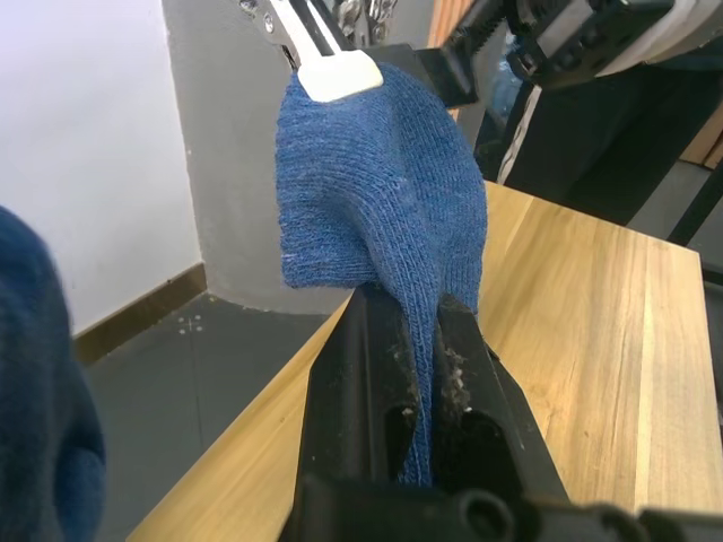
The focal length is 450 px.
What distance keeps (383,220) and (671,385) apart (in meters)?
0.33

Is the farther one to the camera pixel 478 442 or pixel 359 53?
pixel 359 53

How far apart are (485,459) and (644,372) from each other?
32.5cm

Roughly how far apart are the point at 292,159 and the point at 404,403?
2.35 inches

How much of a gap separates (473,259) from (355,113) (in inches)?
1.85

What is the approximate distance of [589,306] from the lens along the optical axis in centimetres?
38.1

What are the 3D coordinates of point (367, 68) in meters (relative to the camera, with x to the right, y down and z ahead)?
(0.003, -0.054, 0.117)

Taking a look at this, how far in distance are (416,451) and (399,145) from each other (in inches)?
2.73

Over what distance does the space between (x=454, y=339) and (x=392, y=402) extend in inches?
0.70

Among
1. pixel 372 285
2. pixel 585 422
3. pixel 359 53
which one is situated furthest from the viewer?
pixel 585 422

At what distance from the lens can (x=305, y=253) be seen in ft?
0.32

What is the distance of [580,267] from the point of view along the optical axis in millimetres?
425

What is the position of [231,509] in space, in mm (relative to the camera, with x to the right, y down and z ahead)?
(-67, 128, 230)

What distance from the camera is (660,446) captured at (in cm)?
27.0

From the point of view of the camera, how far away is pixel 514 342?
0.35m

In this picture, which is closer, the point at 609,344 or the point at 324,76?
the point at 324,76

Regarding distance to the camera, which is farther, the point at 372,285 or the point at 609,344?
the point at 609,344

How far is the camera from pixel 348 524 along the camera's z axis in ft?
0.15

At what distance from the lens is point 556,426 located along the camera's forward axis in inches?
11.27

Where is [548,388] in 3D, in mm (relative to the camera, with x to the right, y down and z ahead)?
(136, 86, 311)

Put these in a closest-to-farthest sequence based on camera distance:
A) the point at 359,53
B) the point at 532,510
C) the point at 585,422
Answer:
the point at 532,510, the point at 359,53, the point at 585,422

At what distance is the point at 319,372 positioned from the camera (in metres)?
0.07

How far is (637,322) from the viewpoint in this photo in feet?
1.19
